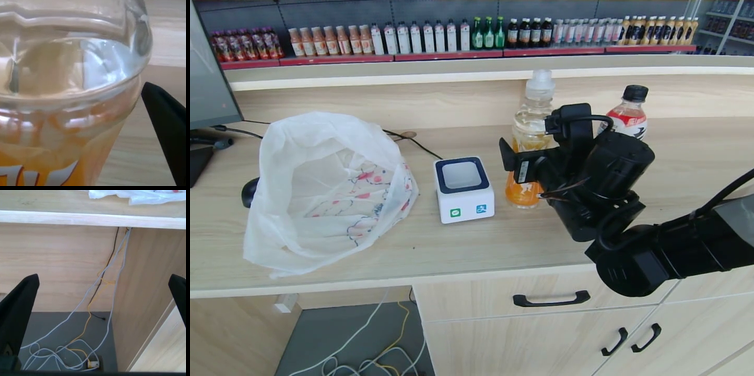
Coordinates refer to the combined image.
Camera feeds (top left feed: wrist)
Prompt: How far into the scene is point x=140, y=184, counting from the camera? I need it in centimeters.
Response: Around 21.2 centimeters.

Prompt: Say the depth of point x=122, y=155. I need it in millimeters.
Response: That's 238 millimeters.

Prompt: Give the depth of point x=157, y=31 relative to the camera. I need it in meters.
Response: 0.399 meters, roughly.

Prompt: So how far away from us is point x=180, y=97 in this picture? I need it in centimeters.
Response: 34.7 centimeters.

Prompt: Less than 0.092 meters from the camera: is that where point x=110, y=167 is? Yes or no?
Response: no

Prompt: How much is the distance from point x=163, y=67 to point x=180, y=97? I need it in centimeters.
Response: ~9.7 centimeters

